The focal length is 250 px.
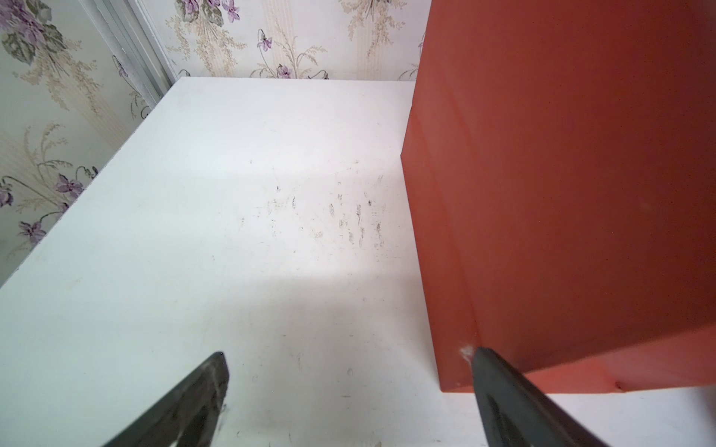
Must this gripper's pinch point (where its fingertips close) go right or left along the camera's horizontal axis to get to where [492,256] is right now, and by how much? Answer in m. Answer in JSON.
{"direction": "right", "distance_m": 0.060}

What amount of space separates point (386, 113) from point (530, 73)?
25.5cm

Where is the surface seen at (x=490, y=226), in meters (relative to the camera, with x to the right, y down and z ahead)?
(0.060, 0.002, 0.110)

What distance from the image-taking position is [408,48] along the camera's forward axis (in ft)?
1.20

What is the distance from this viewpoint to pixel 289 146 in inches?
11.40

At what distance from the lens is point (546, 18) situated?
0.265 feet

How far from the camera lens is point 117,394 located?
0.510ft

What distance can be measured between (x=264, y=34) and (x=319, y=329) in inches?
14.93

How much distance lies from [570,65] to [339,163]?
216mm

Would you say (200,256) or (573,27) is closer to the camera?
(573,27)

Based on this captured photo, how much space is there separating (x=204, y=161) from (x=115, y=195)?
0.284 feet

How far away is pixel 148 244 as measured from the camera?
21.7 centimetres

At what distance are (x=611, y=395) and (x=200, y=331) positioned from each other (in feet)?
0.88

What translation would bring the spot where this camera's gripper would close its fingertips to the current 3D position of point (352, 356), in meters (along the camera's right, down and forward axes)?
(-0.001, 0.034, 0.071)

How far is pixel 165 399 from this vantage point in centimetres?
7.0

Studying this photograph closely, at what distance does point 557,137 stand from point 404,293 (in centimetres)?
13.9

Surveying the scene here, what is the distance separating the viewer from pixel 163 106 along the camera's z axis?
1.108 feet

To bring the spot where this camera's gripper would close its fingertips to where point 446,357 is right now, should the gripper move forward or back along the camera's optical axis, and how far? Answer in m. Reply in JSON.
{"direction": "forward", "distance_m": 0.054}

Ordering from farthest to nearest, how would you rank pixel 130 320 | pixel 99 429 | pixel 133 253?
pixel 133 253 > pixel 130 320 > pixel 99 429

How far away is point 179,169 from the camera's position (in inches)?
10.57

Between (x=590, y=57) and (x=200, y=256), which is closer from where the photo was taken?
(x=590, y=57)

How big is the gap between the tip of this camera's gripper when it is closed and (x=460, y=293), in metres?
0.07

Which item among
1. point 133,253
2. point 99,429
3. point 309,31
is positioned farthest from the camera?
point 309,31

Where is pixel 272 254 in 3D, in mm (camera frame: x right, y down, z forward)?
(-69, 27, 211)

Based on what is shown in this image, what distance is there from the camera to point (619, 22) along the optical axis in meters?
0.06

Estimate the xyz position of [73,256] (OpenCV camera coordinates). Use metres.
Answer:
(-0.235, 0.028, 0.210)
